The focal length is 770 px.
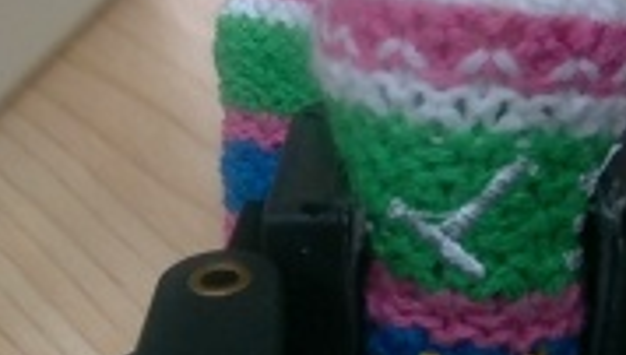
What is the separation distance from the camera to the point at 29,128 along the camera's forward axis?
0.214 meters

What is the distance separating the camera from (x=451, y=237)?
7.8 centimetres

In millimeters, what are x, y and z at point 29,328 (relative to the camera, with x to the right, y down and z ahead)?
(-68, 36, 195)

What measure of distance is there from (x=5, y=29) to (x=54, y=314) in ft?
0.239

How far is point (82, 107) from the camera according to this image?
216 mm

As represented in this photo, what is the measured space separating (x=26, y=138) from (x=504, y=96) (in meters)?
0.170

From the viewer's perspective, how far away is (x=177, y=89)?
0.712ft

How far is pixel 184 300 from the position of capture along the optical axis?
0.231 feet

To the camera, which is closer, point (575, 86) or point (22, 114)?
point (575, 86)

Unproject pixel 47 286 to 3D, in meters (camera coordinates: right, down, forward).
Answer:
(-0.066, 0.027, 0.199)

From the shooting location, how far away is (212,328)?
6.7cm

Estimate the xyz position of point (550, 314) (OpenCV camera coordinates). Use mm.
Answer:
(25, 14, 79)

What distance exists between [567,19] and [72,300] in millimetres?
158

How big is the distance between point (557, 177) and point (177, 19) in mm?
169

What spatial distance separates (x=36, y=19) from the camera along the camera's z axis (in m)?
0.206

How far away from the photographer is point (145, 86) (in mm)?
218

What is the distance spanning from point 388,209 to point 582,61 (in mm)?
25

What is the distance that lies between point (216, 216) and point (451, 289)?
13.0 cm

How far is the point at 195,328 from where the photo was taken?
67 millimetres
